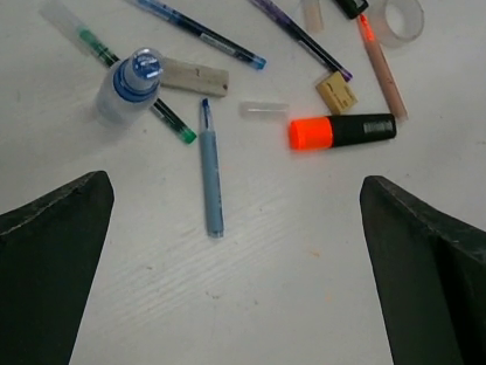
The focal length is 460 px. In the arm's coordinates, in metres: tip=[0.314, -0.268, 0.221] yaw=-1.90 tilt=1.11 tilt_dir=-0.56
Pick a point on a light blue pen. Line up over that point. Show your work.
Light blue pen: at (208, 145)
Where the gripper would land: (130, 199)
Gap right in the picture ≈ 0.055 m
Gap up in the picture ≈ 0.041 m
Picture right, in the arm's axes = (cos(yaw), sin(yaw)) = (cos(-1.90), sin(-1.90)) = (-0.323, -0.946)
Picture up, in the arm's axes = (-sin(yaw), cos(yaw)) = (0.946, -0.323)
Move = gap right * picture right + gap up * picture up = 0.055 * (-0.323, -0.946) + 0.041 * (0.946, -0.323) = (0.021, -0.065) m
Goal = tip + move = (0.314, -0.268) + (0.021, -0.065) = (0.335, -0.333) m
Distance to move = sqrt(0.021^2 + (-0.065)^2) = 0.068 m
Lined up to begin with (within 0.02 m)? 0.068 >= 0.02, so no
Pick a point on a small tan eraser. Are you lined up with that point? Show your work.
Small tan eraser: at (333, 88)
Where the gripper would land: (130, 199)
Gap right in the picture ≈ 0.163 m
Gap up in the picture ≈ 0.096 m
Picture right, in the arm's axes = (cos(yaw), sin(yaw)) = (cos(-1.90), sin(-1.90)) = (-0.323, -0.946)
Picture up, in the arm's axes = (-sin(yaw), cos(yaw)) = (0.946, -0.323)
Move = gap right * picture right + gap up * picture up = 0.163 * (-0.323, -0.946) + 0.096 * (0.946, -0.323) = (0.038, -0.185) m
Goal = tip + move = (0.314, -0.268) + (0.038, -0.185) = (0.352, -0.453) m
Distance to move = sqrt(0.038^2 + (-0.185)^2) = 0.189 m
Lined up (within 0.02 m)? 0.189 >= 0.02, so no
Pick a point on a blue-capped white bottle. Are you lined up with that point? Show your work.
Blue-capped white bottle: at (131, 87)
Where the gripper would land: (130, 199)
Gap right in the picture ≈ -0.020 m
Gap up in the picture ≈ 0.053 m
Picture right, in the arm's axes = (cos(yaw), sin(yaw)) = (cos(-1.90), sin(-1.90)) = (-0.323, -0.946)
Picture up, in the arm's axes = (-sin(yaw), cos(yaw)) = (0.946, -0.323)
Move = gap right * picture right + gap up * picture up = -0.020 * (-0.323, -0.946) + 0.053 * (0.946, -0.323) = (0.057, 0.002) m
Goal = tip + move = (0.314, -0.268) + (0.057, 0.002) = (0.371, -0.266) m
Distance to move = sqrt(0.057^2 + 0.002^2) = 0.057 m
Lined up (within 0.02 m)? 0.057 >= 0.02, so no
